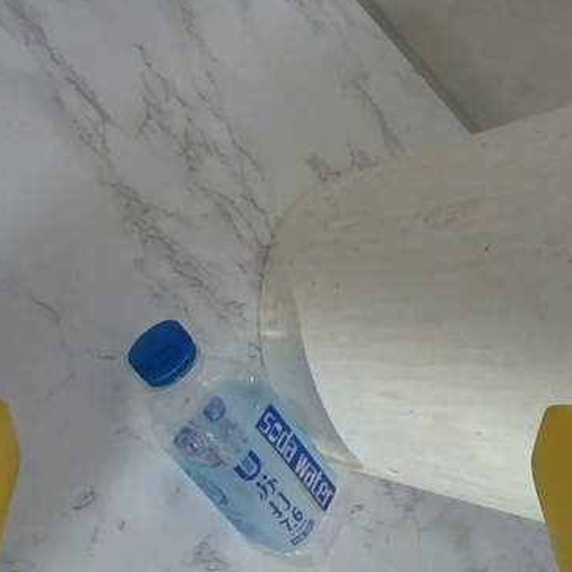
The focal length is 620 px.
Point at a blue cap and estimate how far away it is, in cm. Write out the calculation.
Location: (164, 353)
Edge pixels: (141, 377), (186, 331)
Size in pixels = sqrt((186 - 141)**2 + (377 - 331)**2) = 64 px
Actual size ~ 3.2 cm
Depth = focal length * actual size / size in pixels = 620 * 3.2 / 64 = 31.0 cm
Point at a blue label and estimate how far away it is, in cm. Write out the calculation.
Location: (259, 468)
Edge pixels: (217, 507), (299, 431)
Size in pixels = sqrt((299 - 217)**2 + (507 - 431)**2) = 112 px
Actual size ~ 5.9 cm
Depth = focal length * actual size / size in pixels = 620 * 5.9 / 112 = 32.7 cm
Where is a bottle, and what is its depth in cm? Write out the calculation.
Location: (227, 429)
Edge pixels: (189, 476), (286, 408)
Size in pixels = sqrt((286 - 189)**2 + (476 - 408)**2) = 118 px
Actual size ~ 6.1 cm
Depth = focal length * actual size / size in pixels = 620 * 6.1 / 118 = 32.1 cm
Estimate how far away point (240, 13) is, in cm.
42.7
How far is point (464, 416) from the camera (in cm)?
29.9
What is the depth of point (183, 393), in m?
0.333
